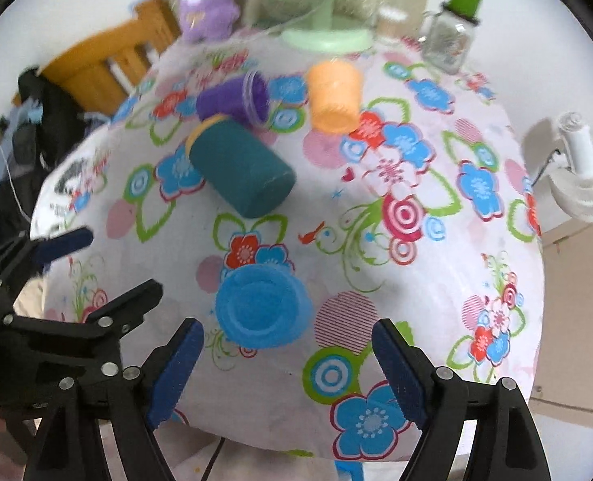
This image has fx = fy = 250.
Who's closer to the camera, the blue cup at 262,304 or the teal cup at 243,175? Use a full sentence.
Out of the blue cup at 262,304 and the teal cup at 243,175, closest to the camera is the blue cup.
From the camera, how far is the surface at 131,278? (in mm) Use a full sentence.
Looking through the camera, the surface at 131,278 is about 235mm away.
How far into the scene is the surface at 168,385, counting from the camera? (in mm) Use a full sentence.
The distance from the camera to the surface at 168,385 is 70mm.
What's the length of the vector from the teal cup at 243,175 to the surface at 131,278? (in mm) Use a full sentence.
Measured point to point, the teal cup at 243,175 and the surface at 131,278 are 173mm apart.
